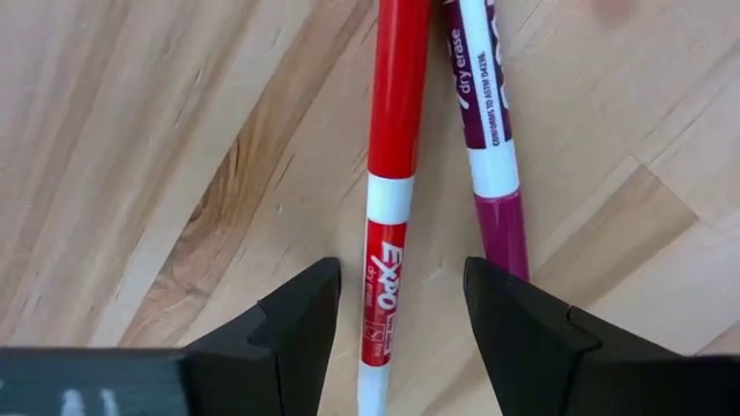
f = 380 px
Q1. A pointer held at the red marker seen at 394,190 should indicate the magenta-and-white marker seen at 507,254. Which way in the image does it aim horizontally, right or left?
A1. right

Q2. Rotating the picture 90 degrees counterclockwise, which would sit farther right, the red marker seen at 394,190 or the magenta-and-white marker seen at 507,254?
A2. the magenta-and-white marker

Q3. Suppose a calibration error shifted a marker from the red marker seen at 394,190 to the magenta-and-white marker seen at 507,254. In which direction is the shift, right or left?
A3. right

